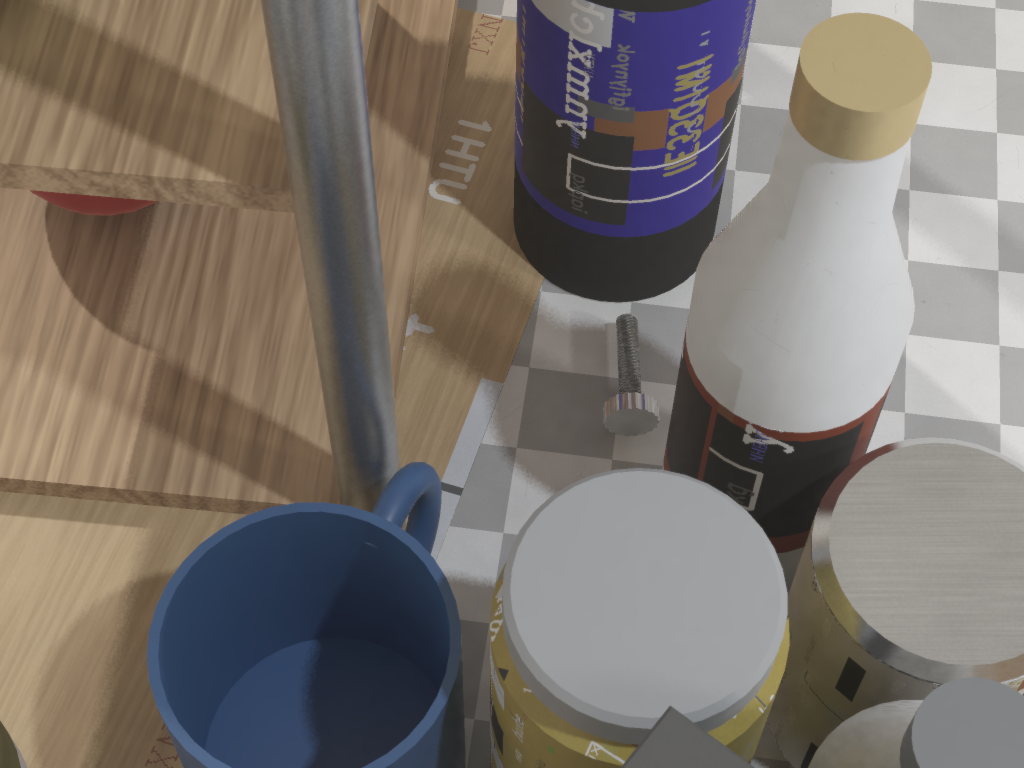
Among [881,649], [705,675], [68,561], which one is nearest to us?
[705,675]

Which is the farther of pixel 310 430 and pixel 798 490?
pixel 310 430

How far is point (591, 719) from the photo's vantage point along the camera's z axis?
0.418 meters

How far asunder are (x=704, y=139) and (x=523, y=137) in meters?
0.064

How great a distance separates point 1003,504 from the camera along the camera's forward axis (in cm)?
47.5

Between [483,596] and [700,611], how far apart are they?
16.1 cm

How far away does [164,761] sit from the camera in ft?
1.799

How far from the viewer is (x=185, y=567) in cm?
48.3

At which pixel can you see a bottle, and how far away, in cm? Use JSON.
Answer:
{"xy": [806, 290], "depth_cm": 44.2}

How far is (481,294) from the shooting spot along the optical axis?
0.643 meters

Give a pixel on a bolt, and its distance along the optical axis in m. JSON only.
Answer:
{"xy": [629, 400], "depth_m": 0.598}

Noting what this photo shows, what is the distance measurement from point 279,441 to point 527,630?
0.639 ft

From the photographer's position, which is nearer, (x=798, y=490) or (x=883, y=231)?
(x=883, y=231)

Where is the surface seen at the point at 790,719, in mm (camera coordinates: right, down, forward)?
(84, 101, 528)

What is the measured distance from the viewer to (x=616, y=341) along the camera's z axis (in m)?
0.633

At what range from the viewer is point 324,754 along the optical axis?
546 millimetres

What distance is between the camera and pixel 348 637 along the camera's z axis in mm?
566

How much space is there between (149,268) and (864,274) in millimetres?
293

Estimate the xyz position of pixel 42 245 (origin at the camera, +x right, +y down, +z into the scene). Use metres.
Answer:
(-0.171, -0.051, 0.640)
